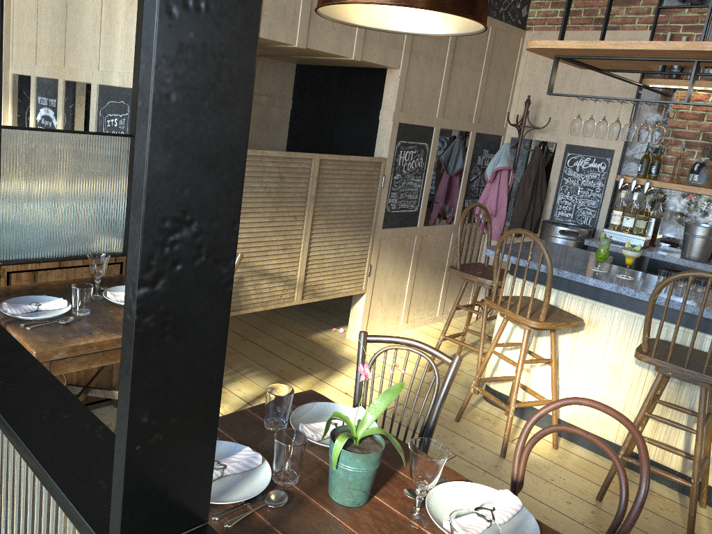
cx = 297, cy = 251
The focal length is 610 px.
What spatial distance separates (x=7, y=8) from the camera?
13.3 ft

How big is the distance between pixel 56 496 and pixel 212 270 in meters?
0.16

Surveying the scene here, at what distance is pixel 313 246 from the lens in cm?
404

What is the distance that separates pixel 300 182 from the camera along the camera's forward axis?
12.5ft

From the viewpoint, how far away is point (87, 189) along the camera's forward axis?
9.54ft

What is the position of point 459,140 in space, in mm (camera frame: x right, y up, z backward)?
(1293, 882, -4897)

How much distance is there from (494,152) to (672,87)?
4.52ft

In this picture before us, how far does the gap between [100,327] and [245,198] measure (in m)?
1.38

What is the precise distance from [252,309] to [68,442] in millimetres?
3418

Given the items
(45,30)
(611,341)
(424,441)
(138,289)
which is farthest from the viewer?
(45,30)

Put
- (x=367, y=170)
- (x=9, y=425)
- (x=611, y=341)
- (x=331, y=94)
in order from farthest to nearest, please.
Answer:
1. (x=331, y=94)
2. (x=367, y=170)
3. (x=611, y=341)
4. (x=9, y=425)

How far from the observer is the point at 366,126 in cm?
573

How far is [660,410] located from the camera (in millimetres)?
3136

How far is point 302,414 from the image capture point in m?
1.89

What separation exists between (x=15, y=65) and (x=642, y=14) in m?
4.47

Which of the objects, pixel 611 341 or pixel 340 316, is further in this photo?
pixel 340 316

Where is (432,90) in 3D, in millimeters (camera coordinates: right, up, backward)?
(980, 1174, -4484)

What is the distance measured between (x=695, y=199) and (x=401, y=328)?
2.30 metres

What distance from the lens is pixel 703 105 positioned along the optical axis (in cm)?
305

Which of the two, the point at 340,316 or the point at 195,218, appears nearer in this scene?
the point at 195,218

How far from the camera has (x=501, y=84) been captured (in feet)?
16.8

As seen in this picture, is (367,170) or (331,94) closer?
(367,170)

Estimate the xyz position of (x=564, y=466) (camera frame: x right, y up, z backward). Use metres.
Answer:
(1.41, -1.13, -3.23)
